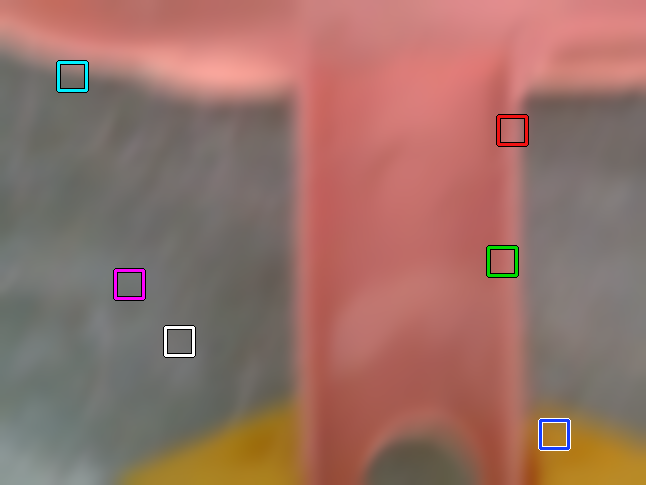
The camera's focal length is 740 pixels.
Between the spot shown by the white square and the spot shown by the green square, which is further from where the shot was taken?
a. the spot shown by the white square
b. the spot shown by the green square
a
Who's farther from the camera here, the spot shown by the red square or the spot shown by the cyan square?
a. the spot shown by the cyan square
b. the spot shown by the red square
a
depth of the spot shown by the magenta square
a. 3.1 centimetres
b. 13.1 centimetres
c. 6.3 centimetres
b
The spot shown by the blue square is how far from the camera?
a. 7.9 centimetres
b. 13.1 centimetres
a
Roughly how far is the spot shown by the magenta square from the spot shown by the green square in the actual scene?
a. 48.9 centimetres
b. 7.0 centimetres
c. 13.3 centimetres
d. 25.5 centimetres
b
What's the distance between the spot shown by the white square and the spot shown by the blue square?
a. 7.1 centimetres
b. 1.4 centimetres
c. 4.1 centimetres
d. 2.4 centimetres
a
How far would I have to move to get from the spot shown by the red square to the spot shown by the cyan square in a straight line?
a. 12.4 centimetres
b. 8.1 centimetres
b
